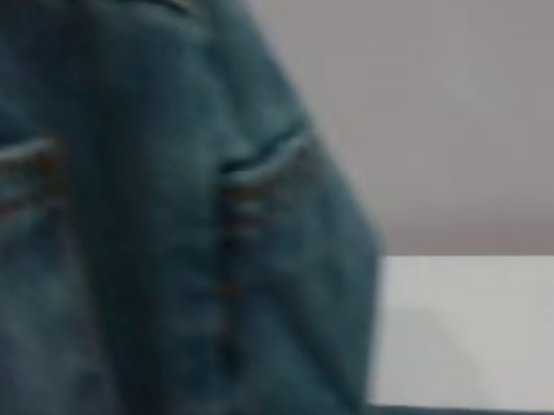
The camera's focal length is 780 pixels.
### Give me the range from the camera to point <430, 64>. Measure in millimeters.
around 352 millimeters

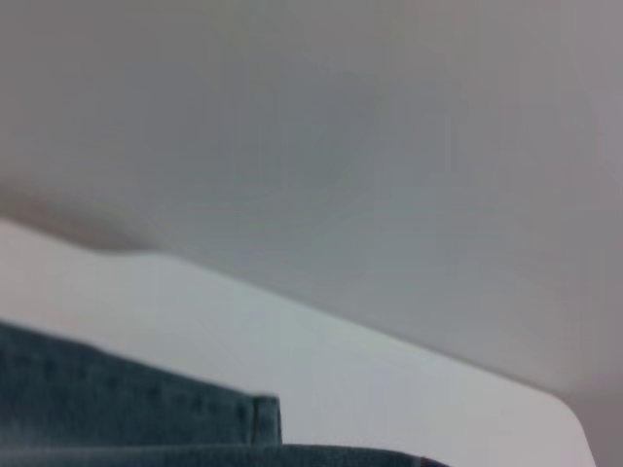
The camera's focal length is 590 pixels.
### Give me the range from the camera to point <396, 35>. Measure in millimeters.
around 310 millimeters

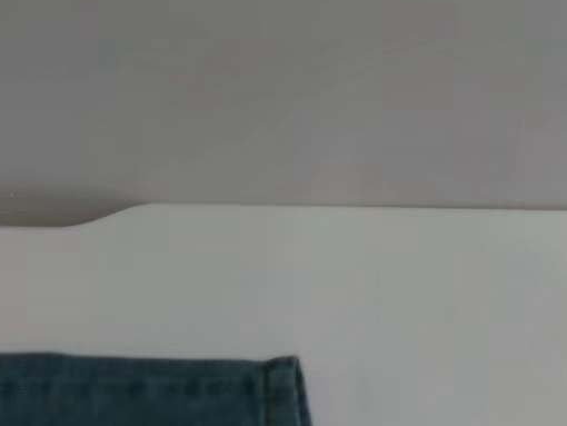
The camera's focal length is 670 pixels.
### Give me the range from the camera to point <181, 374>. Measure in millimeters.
around 351 millimeters

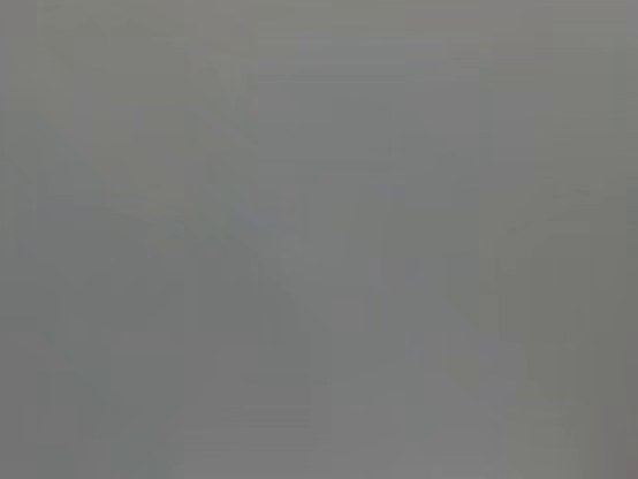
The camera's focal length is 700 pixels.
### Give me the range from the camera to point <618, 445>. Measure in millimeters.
around 483 millimeters

